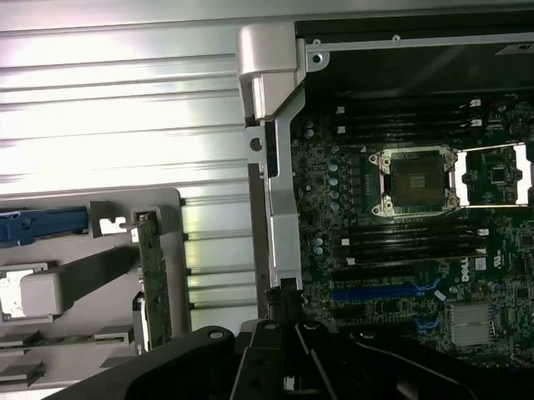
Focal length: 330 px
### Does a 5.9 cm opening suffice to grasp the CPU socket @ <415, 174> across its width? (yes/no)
No

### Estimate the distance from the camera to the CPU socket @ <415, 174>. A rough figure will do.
35 cm

